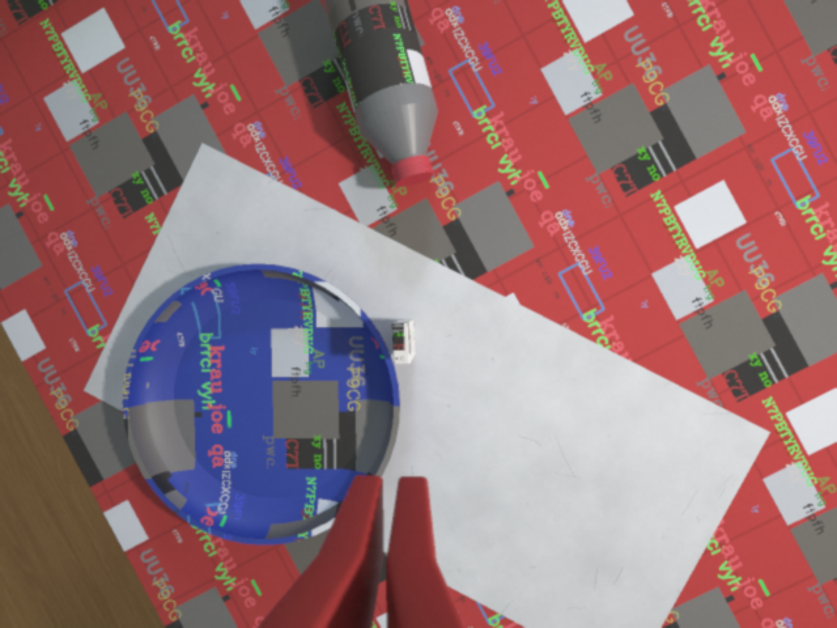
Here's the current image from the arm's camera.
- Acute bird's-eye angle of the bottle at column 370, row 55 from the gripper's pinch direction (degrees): 74
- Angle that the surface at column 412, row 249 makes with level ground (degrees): 6
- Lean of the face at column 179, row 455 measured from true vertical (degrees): 60
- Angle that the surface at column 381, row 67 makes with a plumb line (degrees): 87
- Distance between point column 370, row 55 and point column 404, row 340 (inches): 7.9
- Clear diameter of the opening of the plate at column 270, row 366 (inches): 8.4
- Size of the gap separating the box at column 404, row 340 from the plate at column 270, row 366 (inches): 0.2
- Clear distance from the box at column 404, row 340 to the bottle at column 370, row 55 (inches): 4.1
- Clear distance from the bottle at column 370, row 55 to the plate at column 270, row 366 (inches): 3.6
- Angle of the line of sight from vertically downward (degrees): 4
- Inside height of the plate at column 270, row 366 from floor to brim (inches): 1.0
